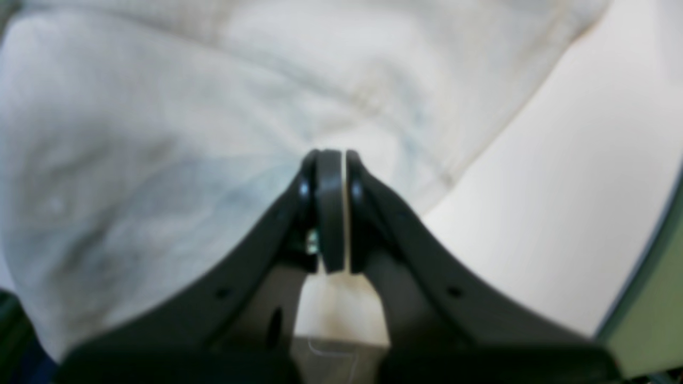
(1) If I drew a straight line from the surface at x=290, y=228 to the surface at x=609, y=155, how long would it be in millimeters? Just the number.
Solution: 203
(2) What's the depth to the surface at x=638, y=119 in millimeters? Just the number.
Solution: 175
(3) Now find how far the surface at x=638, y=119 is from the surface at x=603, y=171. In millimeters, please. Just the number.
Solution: 37
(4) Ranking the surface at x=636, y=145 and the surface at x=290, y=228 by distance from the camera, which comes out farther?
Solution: surface at x=636, y=145
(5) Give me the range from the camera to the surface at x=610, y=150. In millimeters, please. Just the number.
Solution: 175
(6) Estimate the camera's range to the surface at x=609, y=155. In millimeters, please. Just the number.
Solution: 176
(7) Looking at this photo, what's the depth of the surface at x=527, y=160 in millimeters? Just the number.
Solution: 162
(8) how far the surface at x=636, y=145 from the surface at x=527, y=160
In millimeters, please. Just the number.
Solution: 83
